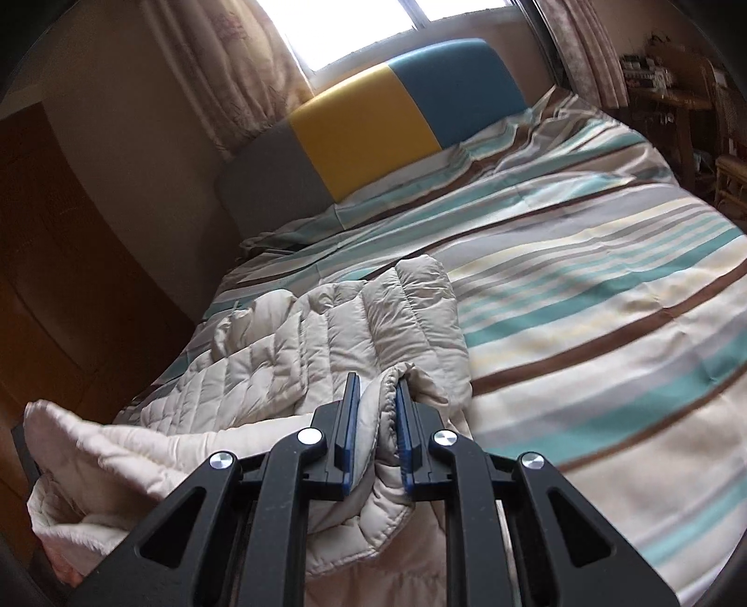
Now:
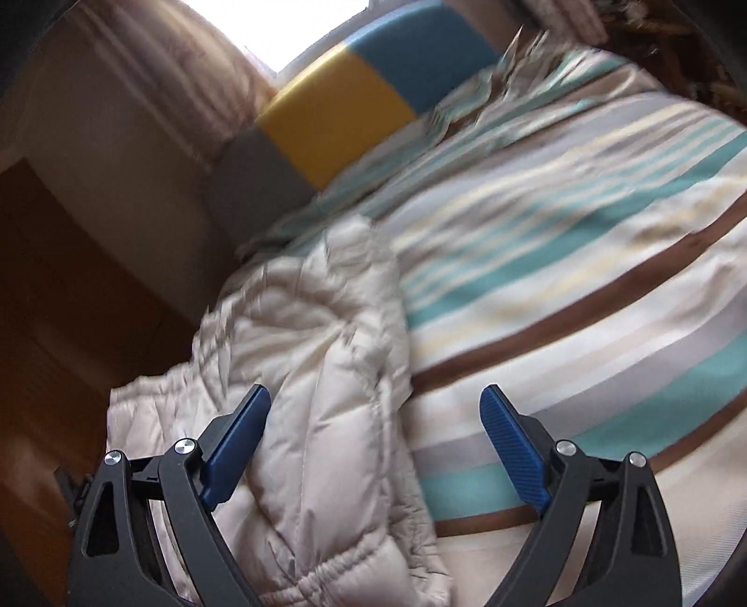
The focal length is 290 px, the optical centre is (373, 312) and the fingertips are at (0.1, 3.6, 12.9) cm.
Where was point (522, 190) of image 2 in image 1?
[551, 256]
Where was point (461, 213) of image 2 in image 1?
[502, 265]
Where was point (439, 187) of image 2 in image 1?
[478, 235]
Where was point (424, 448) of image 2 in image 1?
[482, 433]
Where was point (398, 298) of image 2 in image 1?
[459, 324]
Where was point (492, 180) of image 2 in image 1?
[526, 242]
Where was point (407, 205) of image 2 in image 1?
[449, 244]
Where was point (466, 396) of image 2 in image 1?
[509, 399]
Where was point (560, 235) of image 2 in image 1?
[575, 296]
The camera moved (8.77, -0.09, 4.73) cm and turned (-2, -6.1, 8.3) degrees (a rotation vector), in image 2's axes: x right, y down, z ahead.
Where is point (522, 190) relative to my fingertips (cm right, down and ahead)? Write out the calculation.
Same point in image 1: (551, 256)
Lens distortion: too large to triangulate
Depth ≈ 20.2 cm
Right of the camera ≈ 12.4 cm
Down from the camera ≈ -10.1 cm
From the fingertips = (right, down, depth) − fingertips = (12.4, -10.1, 20.2) − (0.1, 3.6, 12.9) = (12.3, -13.7, 7.3) cm
Between the fingers? no
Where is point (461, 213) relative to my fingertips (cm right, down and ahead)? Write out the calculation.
Same point in image 1: (502, 265)
Lens distortion: too large to triangulate
Depth ≈ 23.3 cm
Right of the camera ≈ 7.6 cm
Down from the camera ≈ -8.6 cm
From the fingertips = (right, down, depth) − fingertips = (7.6, -8.6, 23.3) − (0.1, 3.6, 12.9) = (7.5, -12.2, 10.4) cm
Between the fingers? no
